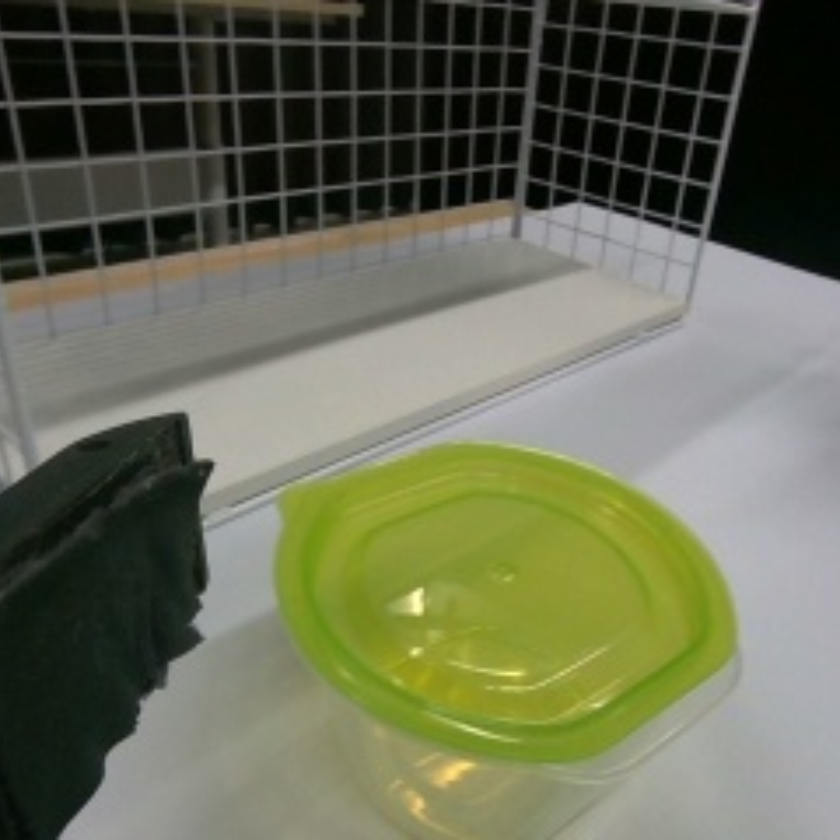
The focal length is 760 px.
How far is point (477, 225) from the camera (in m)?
0.631
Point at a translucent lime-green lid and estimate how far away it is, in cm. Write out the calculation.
Pixel: (509, 603)
Edge pixels: (281, 603), (729, 603)
Size in the image = 729 - 281 = 448 px
Actual size ≈ 10.3 cm
Distance = focal length * actual size / size in the image = 760 * 10.3 / 448 = 17.5 cm
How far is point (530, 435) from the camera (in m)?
0.359
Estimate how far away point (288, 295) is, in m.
0.436
